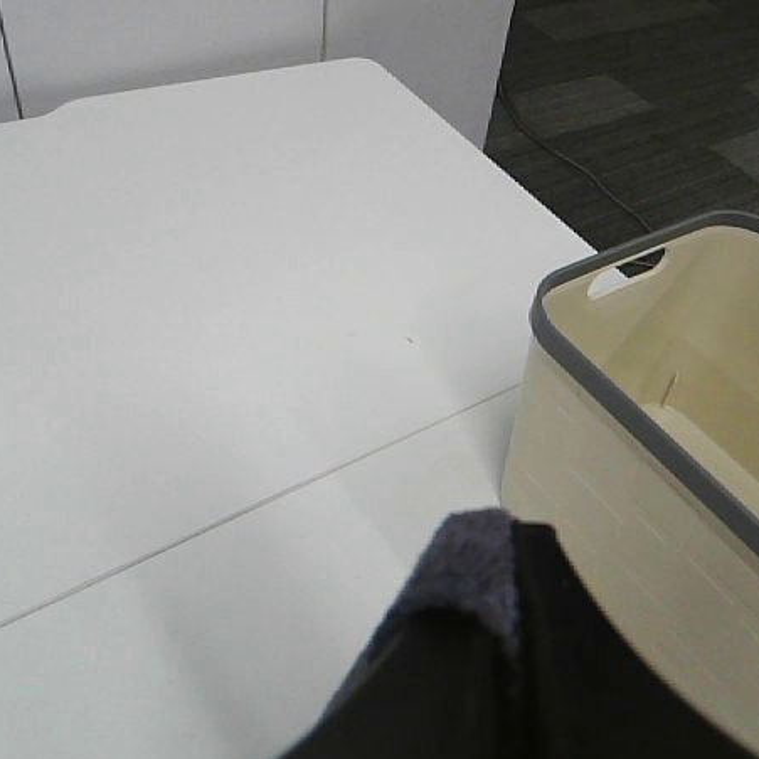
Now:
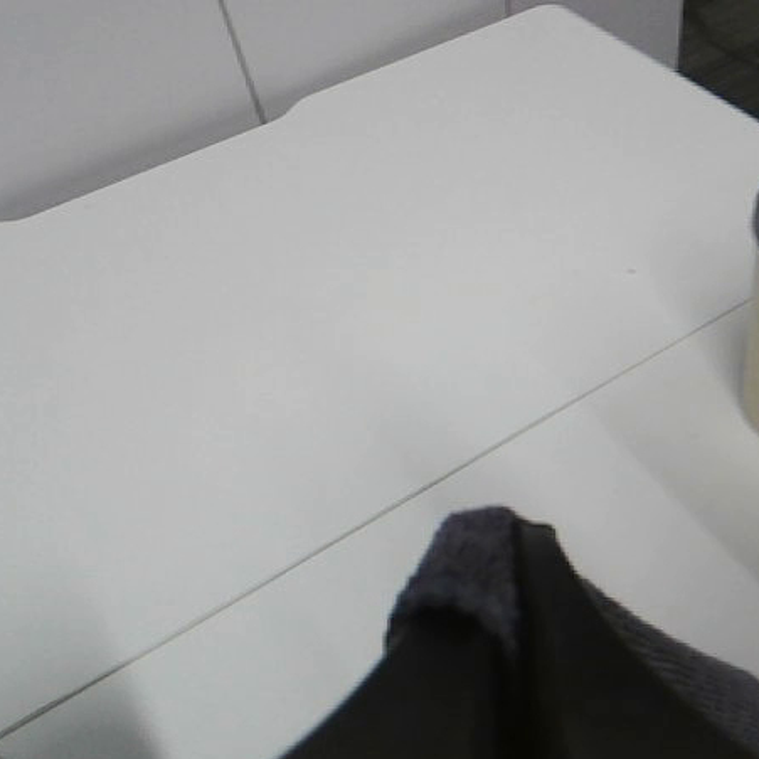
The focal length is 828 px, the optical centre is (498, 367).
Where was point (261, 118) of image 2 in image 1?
[20, 112]
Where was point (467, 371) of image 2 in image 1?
[217, 425]
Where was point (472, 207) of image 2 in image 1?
[250, 248]
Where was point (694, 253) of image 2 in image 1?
[475, 329]
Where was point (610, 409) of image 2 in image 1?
[369, 482]
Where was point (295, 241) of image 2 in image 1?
[34, 255]
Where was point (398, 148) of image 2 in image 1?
[176, 172]
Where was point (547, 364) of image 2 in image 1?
[309, 427]
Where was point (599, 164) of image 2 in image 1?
[393, 225]
